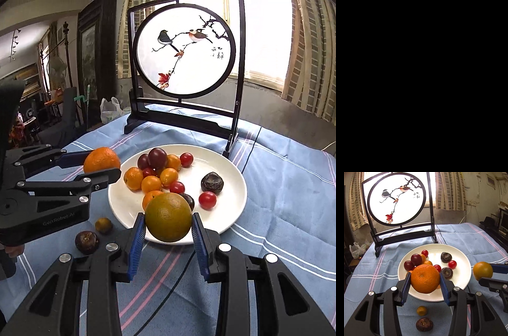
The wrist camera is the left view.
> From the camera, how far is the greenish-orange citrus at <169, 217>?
Depth: 10.8 centimeters.
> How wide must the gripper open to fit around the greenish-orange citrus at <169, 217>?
Best guess: 3.5 centimeters.
